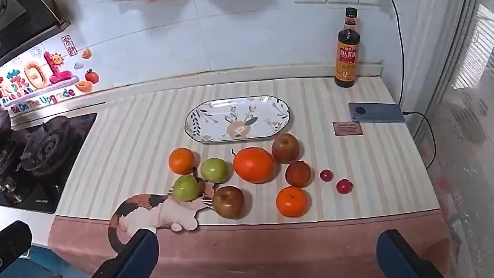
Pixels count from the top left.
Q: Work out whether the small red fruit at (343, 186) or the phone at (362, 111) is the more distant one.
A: The phone.
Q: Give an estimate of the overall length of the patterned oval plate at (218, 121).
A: Approximately 27.6 cm.
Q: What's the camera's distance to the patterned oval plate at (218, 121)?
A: Approximately 69.0 cm.
